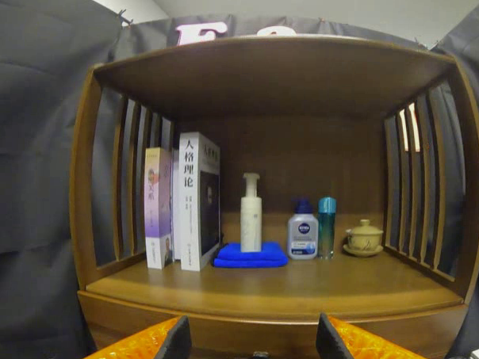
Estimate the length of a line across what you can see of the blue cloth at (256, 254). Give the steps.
Actual size ≈ 12.2 cm
Edges: (217, 254), (285, 254)
Apparent size = 285 - 217 = 68 px
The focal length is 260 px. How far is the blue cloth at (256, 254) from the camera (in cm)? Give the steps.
Distance = focal length × actual size / apparent size = 260 × 12.2 / 68 = 46.6 cm
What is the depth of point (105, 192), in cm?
80.2
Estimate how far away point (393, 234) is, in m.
0.550
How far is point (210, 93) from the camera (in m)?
0.433
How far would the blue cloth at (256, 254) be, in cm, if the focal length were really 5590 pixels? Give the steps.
Distance = focal length × actual size / apparent size = 5590 × 12.2 / 68 = 1002.9 cm
